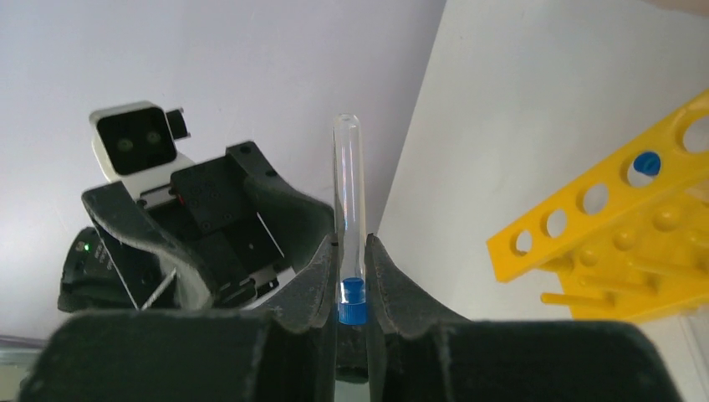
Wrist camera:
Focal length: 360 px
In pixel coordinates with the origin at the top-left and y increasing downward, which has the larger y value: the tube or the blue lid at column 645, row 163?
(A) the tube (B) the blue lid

A

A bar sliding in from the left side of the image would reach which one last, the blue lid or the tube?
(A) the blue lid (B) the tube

A

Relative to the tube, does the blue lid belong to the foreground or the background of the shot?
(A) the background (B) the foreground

A

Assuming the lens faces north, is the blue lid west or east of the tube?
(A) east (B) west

A

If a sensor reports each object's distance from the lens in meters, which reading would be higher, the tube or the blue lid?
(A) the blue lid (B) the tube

A

